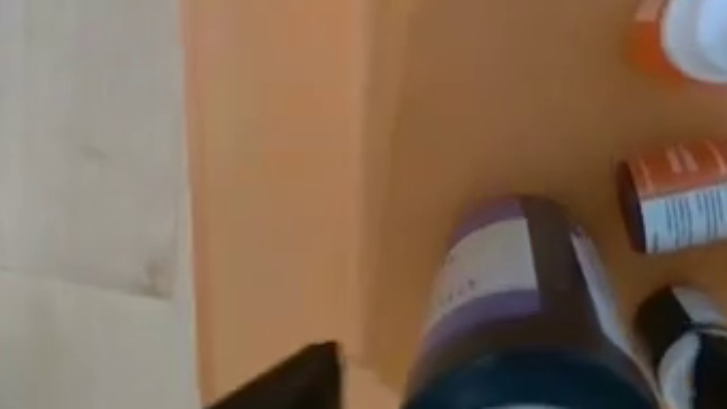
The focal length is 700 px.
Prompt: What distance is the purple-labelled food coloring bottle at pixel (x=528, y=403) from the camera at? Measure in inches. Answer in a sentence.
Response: From the lens, the purple-labelled food coloring bottle at pixel (x=528, y=403) is about 2.9 inches away.

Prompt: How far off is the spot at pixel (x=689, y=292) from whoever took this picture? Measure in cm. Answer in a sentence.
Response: In this image, the depth of the spot at pixel (x=689, y=292) is roughly 14.4 centimeters.

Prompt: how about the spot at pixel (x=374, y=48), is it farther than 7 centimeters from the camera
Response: Yep

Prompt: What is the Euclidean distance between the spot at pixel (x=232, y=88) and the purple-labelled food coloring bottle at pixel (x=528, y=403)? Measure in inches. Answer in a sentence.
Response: The distance from the spot at pixel (x=232, y=88) to the purple-labelled food coloring bottle at pixel (x=528, y=403) is 4.1 inches.

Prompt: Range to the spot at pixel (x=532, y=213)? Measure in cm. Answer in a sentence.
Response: In this image, the depth of the spot at pixel (x=532, y=213) is roughly 13.4 centimeters.

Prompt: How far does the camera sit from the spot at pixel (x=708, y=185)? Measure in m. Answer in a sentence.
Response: The spot at pixel (x=708, y=185) has a depth from the camera of 0.125 meters.

